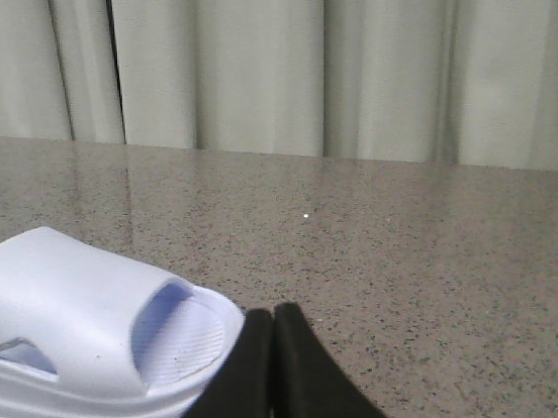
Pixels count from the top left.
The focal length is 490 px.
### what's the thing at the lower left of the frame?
It looks like a white slide-style slipper.

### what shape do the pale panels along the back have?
They are tall, upright strips with straight vertical edges.

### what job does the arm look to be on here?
Possibly picking up a slipper

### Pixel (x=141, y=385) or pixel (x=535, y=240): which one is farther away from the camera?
Pixel (x=535, y=240)

